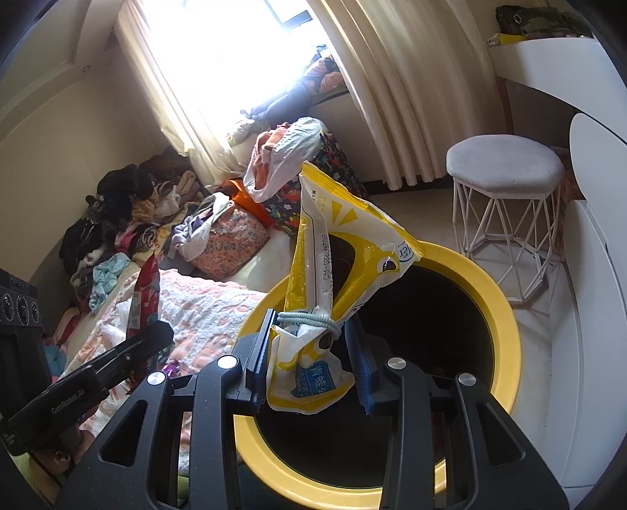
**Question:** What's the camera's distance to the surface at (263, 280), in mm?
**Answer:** 1303 millimeters.

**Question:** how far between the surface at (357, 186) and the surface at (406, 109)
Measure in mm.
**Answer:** 495 millimeters.

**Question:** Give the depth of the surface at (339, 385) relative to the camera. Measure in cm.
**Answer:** 9 centimeters.

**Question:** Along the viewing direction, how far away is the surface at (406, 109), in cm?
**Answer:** 85 centimeters.

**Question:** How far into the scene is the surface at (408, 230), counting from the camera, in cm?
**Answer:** 106 centimeters.

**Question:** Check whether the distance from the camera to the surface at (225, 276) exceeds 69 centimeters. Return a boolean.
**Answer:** True

